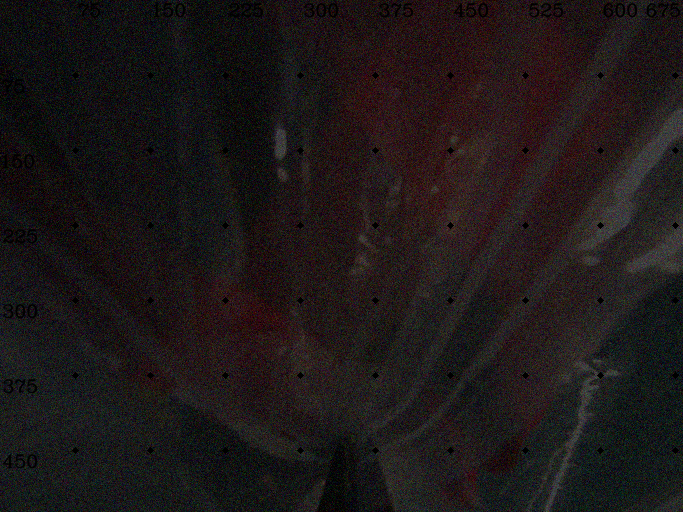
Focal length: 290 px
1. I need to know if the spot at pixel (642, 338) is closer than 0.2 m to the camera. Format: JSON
{"answer": true}
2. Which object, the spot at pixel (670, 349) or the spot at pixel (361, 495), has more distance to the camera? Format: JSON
{"answer": "spot at pixel (670, 349)"}
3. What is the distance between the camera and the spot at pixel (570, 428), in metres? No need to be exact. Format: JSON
{"answer_m": 0.11}
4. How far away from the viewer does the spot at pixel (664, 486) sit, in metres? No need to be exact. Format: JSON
{"answer_m": 0.13}
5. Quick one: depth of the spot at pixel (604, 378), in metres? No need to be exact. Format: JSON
{"answer_m": 0.11}
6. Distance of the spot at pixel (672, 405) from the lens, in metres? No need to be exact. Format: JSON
{"answer_m": 0.12}
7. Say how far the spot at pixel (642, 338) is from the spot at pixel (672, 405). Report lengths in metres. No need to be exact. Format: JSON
{"answer_m": 0.05}
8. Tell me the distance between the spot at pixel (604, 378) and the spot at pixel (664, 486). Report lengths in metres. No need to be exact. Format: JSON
{"answer_m": 0.08}
